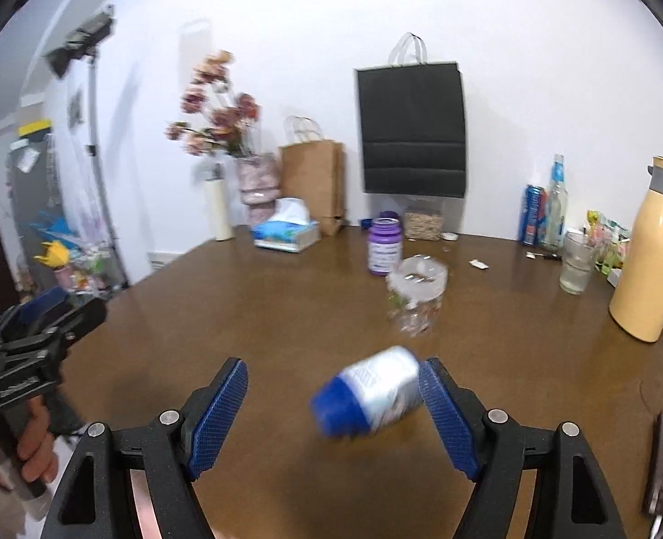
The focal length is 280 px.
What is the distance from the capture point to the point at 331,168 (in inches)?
28.36

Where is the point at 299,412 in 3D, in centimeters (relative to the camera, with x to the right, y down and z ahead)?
(-3.4, 14.7, 26.2)

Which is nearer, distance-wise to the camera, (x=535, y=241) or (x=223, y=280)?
(x=223, y=280)

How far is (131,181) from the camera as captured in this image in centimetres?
115.9

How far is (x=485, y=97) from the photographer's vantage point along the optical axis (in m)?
0.559

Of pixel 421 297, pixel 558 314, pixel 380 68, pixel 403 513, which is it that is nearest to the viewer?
pixel 403 513

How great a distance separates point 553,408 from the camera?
209mm

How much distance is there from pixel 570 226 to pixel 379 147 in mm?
587

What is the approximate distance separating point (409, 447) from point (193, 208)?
1.168m

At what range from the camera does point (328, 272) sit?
0.558m

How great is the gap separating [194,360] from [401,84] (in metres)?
0.680

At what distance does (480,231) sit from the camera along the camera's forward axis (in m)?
0.721

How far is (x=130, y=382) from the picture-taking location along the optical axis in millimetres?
291

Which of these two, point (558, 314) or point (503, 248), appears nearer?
point (558, 314)

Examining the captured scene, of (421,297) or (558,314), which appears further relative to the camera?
(558,314)

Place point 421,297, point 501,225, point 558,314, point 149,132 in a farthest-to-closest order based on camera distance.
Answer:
point 149,132
point 501,225
point 558,314
point 421,297

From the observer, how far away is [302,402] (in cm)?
27.3

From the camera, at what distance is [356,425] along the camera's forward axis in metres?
0.210

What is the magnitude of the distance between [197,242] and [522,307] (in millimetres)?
1207

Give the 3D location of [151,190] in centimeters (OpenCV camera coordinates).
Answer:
(-87.7, -39.6, 112.8)

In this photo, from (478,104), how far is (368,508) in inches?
33.04

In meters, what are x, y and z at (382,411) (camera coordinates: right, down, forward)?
(0.043, 0.118, 0.209)

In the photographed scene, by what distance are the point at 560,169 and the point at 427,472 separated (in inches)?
29.82
